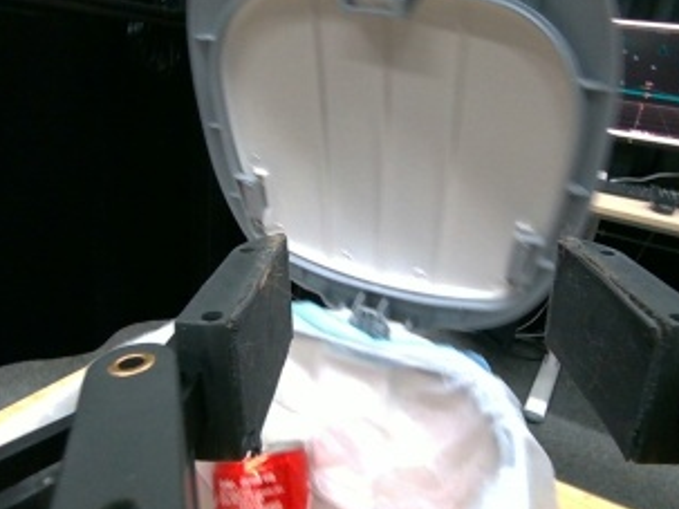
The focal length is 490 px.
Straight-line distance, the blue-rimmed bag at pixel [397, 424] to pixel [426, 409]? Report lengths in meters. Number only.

0.024

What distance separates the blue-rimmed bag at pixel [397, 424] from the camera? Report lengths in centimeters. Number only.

27.5

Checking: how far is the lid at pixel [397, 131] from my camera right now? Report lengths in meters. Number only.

0.223

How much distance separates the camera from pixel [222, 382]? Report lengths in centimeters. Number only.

7.3

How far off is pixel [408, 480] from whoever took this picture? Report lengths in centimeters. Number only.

27.7

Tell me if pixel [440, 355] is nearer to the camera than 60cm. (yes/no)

yes

